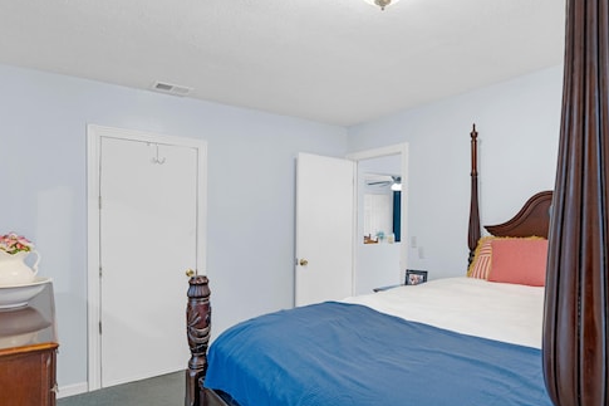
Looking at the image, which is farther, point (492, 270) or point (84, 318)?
point (84, 318)

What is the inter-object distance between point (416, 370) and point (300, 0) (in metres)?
1.73

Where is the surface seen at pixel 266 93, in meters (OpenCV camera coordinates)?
(-0.31, -0.93, 3.64)

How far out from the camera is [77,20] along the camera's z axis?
2374mm

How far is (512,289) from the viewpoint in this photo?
2425mm

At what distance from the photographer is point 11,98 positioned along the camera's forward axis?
3131 millimetres

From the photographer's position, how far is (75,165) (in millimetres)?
3351

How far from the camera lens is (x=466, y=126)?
345cm

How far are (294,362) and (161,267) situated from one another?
253cm

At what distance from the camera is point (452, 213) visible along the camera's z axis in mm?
3512

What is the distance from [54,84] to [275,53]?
1.72m

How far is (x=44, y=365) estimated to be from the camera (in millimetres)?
1498

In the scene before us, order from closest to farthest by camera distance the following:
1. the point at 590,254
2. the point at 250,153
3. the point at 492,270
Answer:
1. the point at 590,254
2. the point at 492,270
3. the point at 250,153

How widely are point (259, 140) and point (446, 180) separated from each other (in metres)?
1.83

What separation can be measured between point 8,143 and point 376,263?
4392mm

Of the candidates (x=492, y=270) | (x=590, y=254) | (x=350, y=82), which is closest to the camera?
(x=590, y=254)

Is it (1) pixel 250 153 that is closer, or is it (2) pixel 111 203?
(2) pixel 111 203

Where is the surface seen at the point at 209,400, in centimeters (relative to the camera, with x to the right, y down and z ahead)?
(-40, 84, 184)

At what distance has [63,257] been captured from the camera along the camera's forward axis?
10.8 feet

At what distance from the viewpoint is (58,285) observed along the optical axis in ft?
10.7

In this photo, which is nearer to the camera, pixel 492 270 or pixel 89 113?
pixel 492 270

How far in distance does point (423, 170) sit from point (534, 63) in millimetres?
1304

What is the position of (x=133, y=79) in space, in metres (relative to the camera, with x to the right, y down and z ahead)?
(-1.29, -0.94, 3.35)
